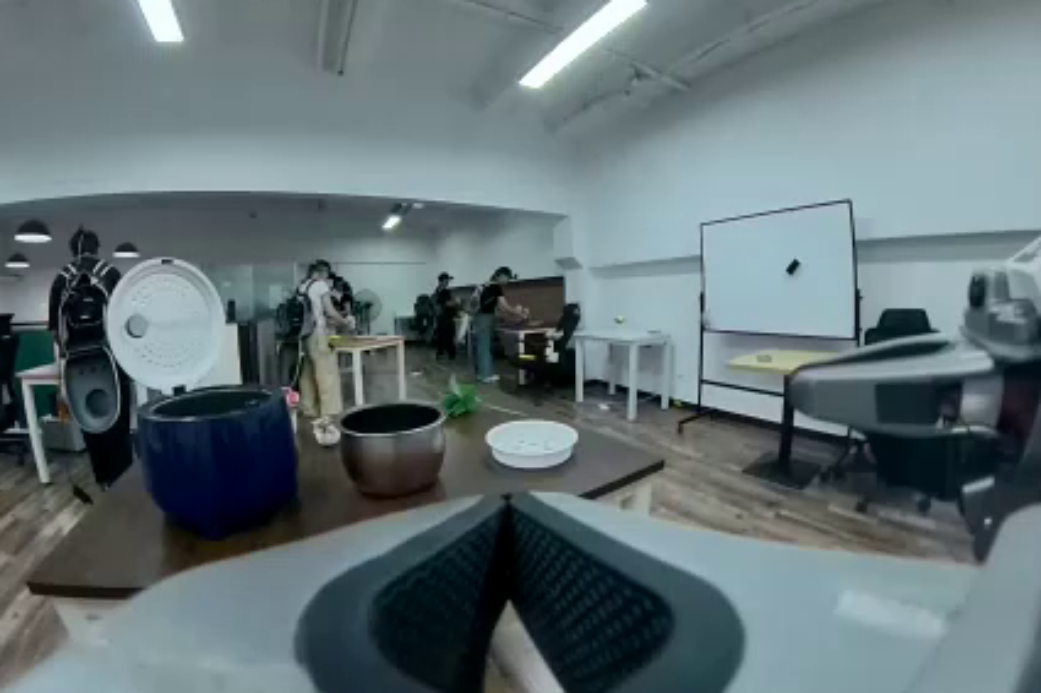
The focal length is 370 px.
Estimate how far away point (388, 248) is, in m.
6.025
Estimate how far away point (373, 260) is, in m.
5.929
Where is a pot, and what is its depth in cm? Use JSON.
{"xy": [395, 446], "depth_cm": 62.0}
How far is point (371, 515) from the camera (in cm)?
58.1
